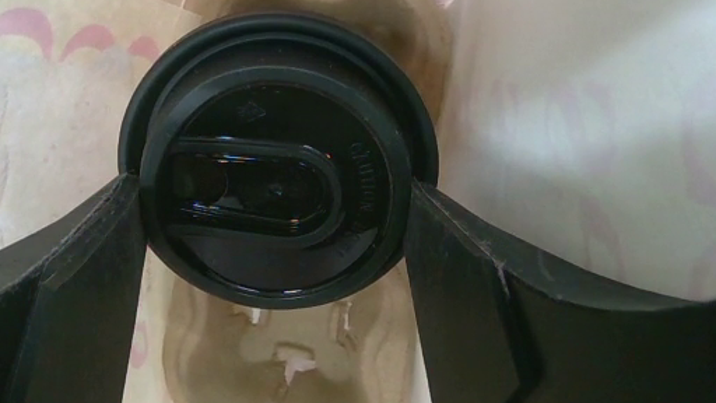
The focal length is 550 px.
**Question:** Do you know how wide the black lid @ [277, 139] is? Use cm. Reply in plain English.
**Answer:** From the image, the width of the black lid @ [277, 139] is estimated at 8 centimeters.

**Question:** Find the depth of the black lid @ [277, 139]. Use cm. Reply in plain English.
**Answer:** The black lid @ [277, 139] has a depth from the camera of 14 centimeters.

